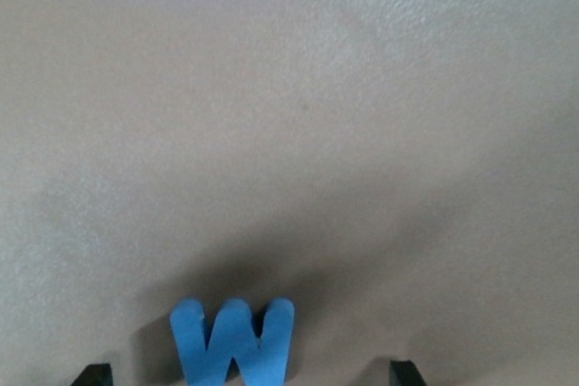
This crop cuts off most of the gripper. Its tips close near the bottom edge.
Operator: hmm, the blue letter at pixel <205, 358>... left of my hand or right?
Robot: left
Operator: In the wrist image, what vertical offset does the blue letter at pixel <205, 358> have from the end effector's pointing axis?
Robot: up by 11 millimetres
